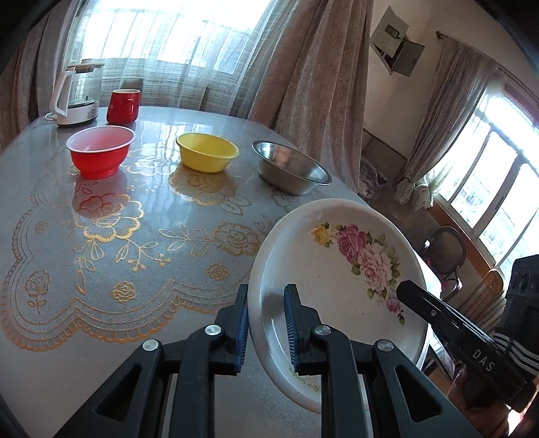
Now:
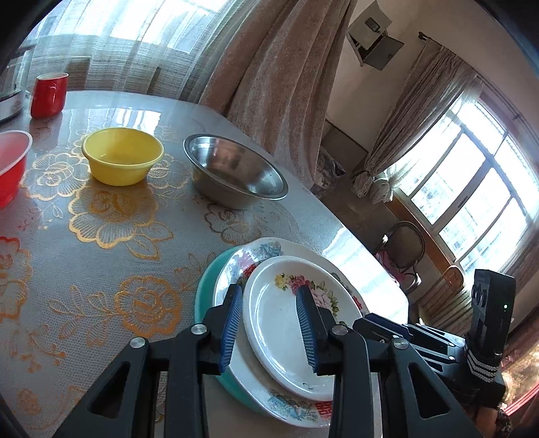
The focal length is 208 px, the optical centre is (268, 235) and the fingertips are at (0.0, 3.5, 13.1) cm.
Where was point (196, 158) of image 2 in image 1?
[261, 157]
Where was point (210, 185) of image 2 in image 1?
[275, 174]
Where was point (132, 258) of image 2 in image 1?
[224, 212]
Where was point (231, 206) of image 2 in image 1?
[289, 191]
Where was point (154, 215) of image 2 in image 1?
[236, 191]
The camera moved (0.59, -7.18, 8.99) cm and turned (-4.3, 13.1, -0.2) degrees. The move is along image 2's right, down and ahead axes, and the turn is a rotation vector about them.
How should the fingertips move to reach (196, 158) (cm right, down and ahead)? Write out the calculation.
In image 1: (261, 157)
Lens distortion: too large to triangulate
Depth by eye ~ 28.4 cm
Right of the camera ~ -10.7 cm
Down from the camera ~ -11.6 cm
Offset = (right, down, depth) - fingertips = (-10.7, -11.6, 28.4) - (0.0, 3.5, 13.1) = (-10.7, -15.1, 15.3) cm
Is that point where the fingertips would close? no
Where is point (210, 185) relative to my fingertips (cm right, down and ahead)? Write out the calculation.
In image 1: (275, 174)
Lens distortion: small
Without the rotation = (275, 174) rotated by (4.3, -13.1, 0.2) degrees = (227, 155)
Shift in y = 155 - 185 = -30 px
Pixels from centre = 155 - 235 = -80 px
Depth = (focal length * move down - pixels from centre * move ahead) / shift = (208 * (-7.18) - (-80) * 8.99) / (-30) = (-1493.44 - (-719.2)) / (-30) = -774.24 / (-30) = 25.8 cm
Right of the camera ~ -7.5 cm
Down from the camera ~ -6.4 cm
Offset = (right, down, depth) - fingertips = (-7.5, -6.4, 25.8) - (0.0, 3.5, 13.1) = (-7.5, -9.9, 12.7) cm
Is that point where the fingertips would close? no
